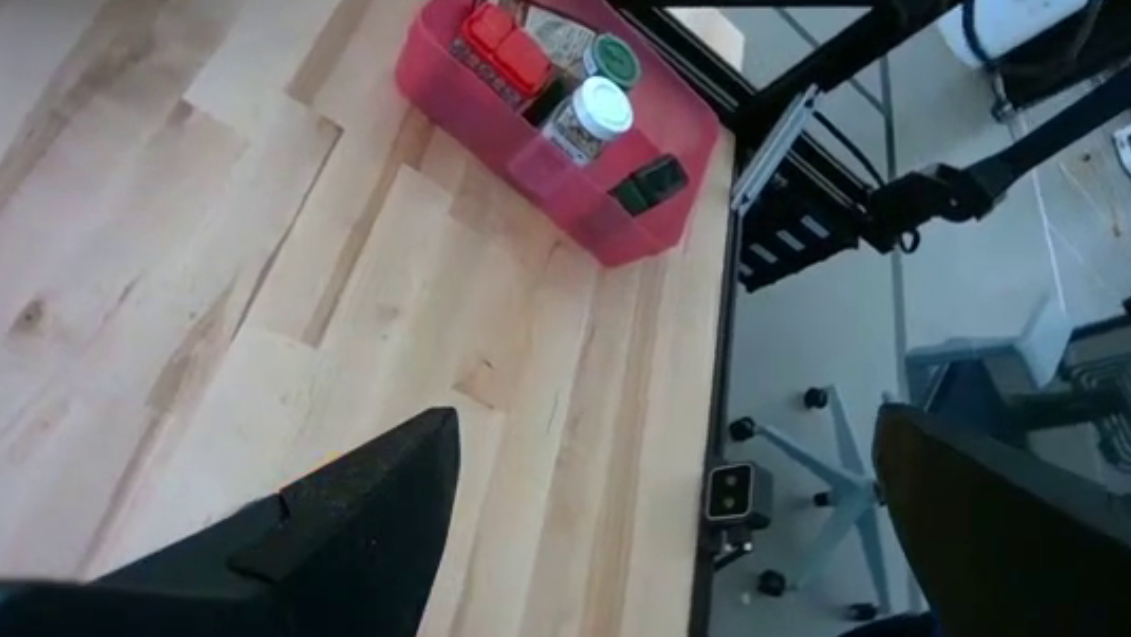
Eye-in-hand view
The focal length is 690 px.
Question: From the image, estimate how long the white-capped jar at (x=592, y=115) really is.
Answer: End to end, the white-capped jar at (x=592, y=115) spans about 6.0 centimeters.

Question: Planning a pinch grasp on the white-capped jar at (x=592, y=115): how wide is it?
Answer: The width of the white-capped jar at (x=592, y=115) is 4.0 centimeters.

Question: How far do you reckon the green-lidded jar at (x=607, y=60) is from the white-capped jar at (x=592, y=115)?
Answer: As the crow flies, the green-lidded jar at (x=607, y=60) to the white-capped jar at (x=592, y=115) is 6.2 centimeters.

